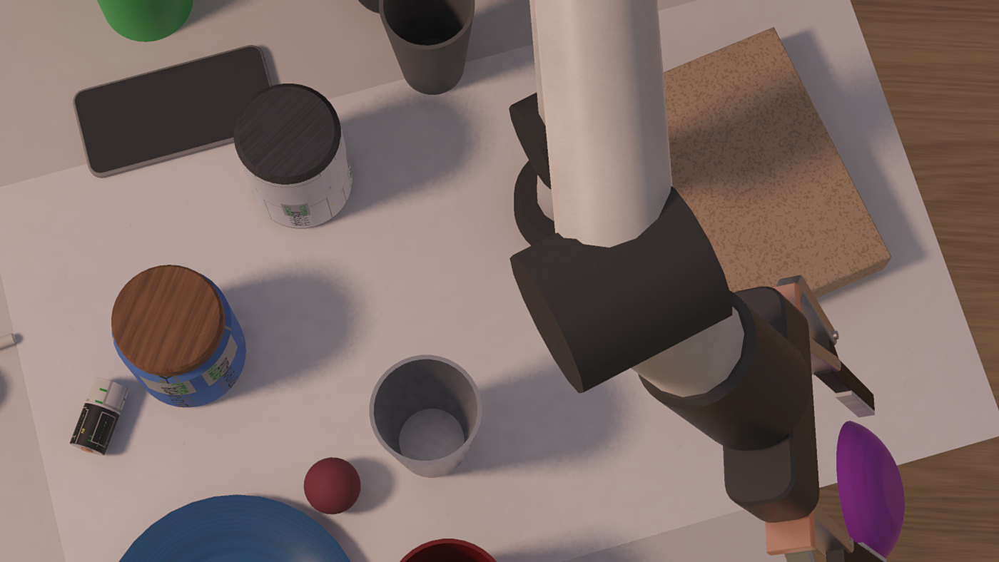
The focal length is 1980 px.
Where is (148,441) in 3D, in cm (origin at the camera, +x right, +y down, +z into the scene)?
(-25.1, 11.5, 141.1)

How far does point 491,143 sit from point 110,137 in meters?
0.283

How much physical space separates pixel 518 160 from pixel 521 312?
117mm

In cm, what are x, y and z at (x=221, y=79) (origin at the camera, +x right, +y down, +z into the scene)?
(-20.8, -15.1, 147.8)

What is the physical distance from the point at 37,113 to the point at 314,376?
294 mm

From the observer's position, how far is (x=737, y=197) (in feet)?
4.677

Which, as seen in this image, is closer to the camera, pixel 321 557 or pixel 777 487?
pixel 777 487

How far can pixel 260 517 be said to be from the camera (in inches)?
54.48

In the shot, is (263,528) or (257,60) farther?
(257,60)

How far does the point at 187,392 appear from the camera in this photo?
4.486 feet

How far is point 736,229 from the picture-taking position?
4.655 ft

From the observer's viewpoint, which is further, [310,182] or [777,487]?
[310,182]

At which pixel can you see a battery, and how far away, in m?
[99,416], 1.391 m

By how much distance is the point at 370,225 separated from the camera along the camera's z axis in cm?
145.5

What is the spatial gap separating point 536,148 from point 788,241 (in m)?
0.245

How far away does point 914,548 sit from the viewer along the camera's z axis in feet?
6.753

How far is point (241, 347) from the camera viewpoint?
1400 mm

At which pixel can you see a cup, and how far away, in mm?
(429, 29), 1477 mm

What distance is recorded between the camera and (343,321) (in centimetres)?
143.5
